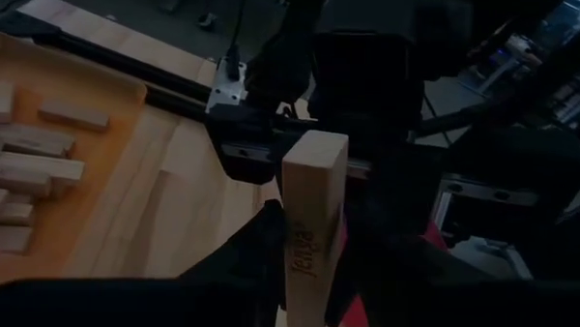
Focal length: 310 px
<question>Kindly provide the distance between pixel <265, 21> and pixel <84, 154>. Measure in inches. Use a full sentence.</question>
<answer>The distance from pixel <265, 21> to pixel <84, 154> is 110.4in.</answer>
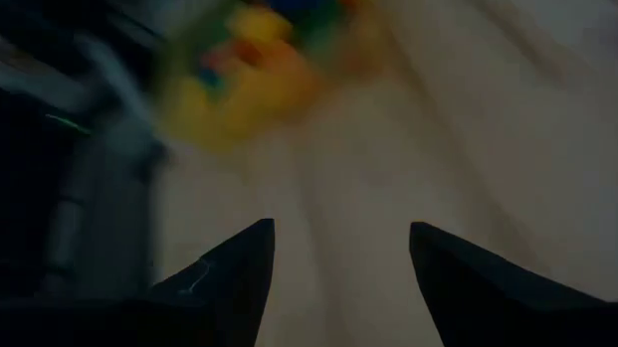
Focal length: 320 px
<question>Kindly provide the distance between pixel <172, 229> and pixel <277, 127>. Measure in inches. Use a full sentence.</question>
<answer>The distance from pixel <172, 229> to pixel <277, 127> is 6.7in.</answer>
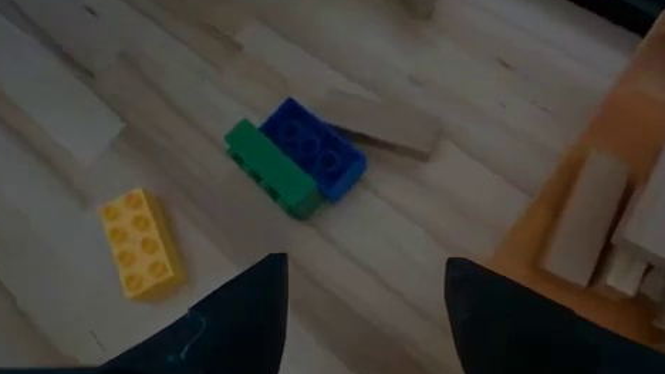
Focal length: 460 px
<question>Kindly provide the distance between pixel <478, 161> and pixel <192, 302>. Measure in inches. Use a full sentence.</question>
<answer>The distance from pixel <478, 161> to pixel <192, 302> is 7.7in.</answer>
